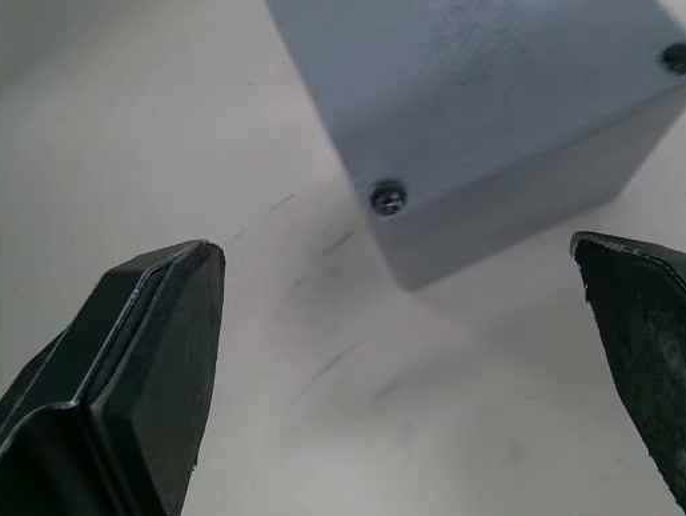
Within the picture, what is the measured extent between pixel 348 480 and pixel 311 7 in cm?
11.4

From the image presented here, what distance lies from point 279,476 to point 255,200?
81mm

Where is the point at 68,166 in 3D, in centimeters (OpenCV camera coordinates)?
(-10.1, -3.4, 19.1)

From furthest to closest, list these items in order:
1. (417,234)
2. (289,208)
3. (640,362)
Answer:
1. (289,208)
2. (417,234)
3. (640,362)

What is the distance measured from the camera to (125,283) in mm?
72

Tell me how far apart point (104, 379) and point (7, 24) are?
242 millimetres

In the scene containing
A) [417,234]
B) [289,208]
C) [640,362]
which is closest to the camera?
[640,362]

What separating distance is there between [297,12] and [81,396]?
9.4cm

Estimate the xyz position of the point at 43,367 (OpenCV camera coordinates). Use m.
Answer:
(-0.035, 0.013, 0.062)

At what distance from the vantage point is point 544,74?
0.100 meters

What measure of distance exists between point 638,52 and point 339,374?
0.102 m

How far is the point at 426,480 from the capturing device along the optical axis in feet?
0.420

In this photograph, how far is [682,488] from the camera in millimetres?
71

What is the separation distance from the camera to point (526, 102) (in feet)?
0.324

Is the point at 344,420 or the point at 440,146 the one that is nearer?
the point at 440,146

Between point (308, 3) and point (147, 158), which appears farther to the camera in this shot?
point (147, 158)

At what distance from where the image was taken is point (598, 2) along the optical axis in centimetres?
10.2

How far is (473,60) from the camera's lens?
104 mm

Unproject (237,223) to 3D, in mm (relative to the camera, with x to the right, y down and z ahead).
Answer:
(-33, -11, 164)

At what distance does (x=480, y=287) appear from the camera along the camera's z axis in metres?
0.139

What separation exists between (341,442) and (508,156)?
0.272 ft

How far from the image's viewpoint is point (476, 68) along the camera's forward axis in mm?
103
